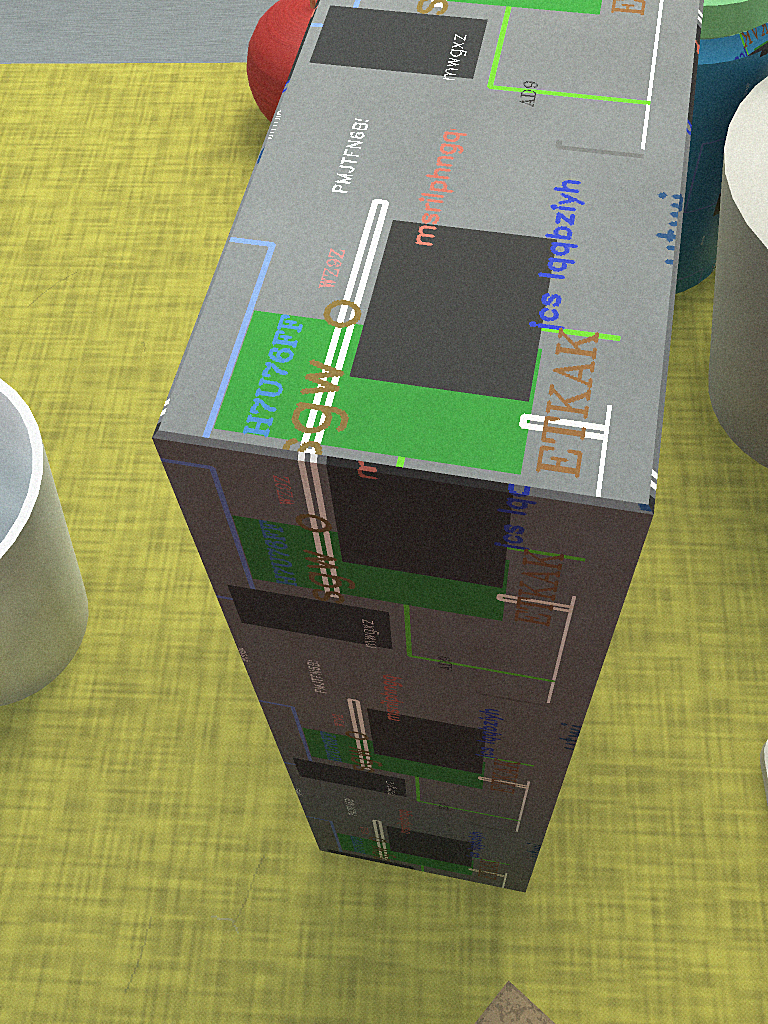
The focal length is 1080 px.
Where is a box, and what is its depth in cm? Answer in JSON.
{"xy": [440, 405], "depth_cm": 13.8}
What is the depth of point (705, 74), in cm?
33.9
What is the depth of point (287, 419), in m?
0.138
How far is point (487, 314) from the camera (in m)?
0.145
